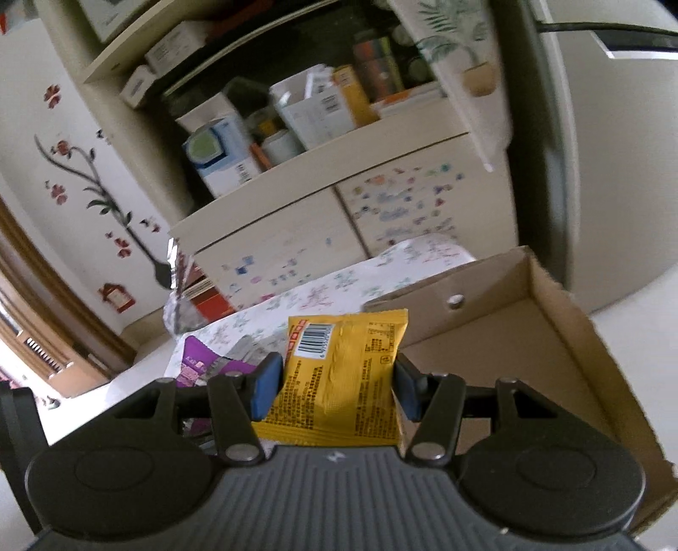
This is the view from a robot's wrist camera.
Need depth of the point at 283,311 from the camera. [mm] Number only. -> 505
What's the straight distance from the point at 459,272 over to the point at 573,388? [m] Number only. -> 0.166
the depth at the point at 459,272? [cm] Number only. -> 29.9
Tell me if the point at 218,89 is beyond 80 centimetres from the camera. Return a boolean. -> false
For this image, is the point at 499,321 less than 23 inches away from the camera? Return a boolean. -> true
